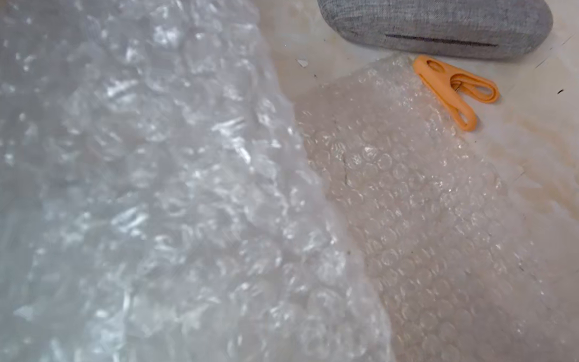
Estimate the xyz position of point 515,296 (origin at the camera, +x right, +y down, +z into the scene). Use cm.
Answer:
(12.7, 6.0, 17.8)

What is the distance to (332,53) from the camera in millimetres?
252

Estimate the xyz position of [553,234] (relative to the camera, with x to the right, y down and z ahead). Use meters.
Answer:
(0.161, 0.030, 0.190)

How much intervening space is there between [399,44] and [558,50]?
136 millimetres

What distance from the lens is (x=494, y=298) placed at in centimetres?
17.9

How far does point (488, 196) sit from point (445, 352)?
0.302ft

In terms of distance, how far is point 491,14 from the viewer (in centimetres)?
21.7

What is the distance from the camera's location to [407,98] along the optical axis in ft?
0.767

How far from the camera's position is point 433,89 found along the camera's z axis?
0.752 feet

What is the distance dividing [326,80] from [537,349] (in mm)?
197

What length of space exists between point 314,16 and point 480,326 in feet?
0.717

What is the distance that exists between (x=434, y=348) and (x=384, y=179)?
9.3 cm

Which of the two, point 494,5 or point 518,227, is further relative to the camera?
point 494,5

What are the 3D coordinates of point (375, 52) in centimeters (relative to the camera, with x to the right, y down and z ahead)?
(6.1, -8.4, 25.1)

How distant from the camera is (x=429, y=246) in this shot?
0.193 m

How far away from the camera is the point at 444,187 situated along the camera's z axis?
0.207 meters

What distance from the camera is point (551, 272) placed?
0.595 ft

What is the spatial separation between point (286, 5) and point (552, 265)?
9.38 inches

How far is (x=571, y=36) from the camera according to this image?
253mm
